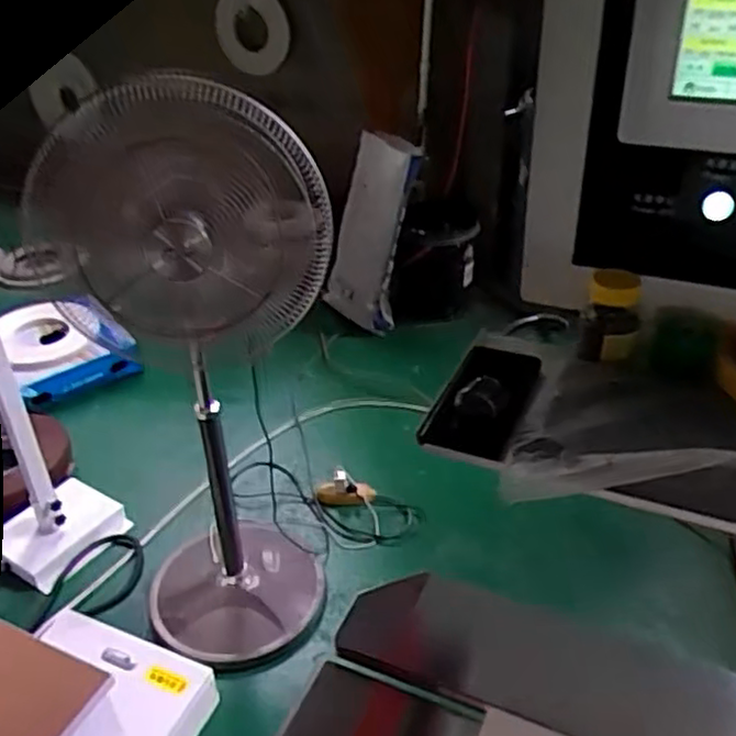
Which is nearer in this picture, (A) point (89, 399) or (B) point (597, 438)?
(B) point (597, 438)

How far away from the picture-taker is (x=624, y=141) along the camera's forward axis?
2.335 feet

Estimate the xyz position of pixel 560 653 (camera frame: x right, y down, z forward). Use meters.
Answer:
(0.178, 0.264, 0.701)

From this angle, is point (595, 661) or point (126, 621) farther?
point (126, 621)

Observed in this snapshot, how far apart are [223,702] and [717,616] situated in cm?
115.5

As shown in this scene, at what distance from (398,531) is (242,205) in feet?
3.359

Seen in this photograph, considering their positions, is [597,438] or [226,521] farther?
[226,521]

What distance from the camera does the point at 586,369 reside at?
0.742 meters

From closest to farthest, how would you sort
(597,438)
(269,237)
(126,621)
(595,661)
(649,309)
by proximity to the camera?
(597,438) < (595,661) < (649,309) < (269,237) < (126,621)

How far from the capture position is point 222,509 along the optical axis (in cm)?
172.1

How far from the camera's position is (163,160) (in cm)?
121.9

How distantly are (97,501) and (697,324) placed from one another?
164.2 cm

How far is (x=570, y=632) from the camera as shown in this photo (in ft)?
2.294

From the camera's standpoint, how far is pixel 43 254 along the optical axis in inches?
103.31

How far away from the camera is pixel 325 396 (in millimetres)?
2326

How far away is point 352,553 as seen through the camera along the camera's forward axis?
186.7cm

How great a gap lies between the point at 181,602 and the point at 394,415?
2.557ft

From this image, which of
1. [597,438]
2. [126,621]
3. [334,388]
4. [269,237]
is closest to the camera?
[597,438]

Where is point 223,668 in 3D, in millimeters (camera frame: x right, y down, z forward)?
(-309, 643, 1624)

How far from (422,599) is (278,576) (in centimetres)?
112.1

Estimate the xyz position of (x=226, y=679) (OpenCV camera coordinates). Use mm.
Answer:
(-301, 663, 1615)

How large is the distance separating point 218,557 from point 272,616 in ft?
0.755

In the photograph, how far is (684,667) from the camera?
671 millimetres
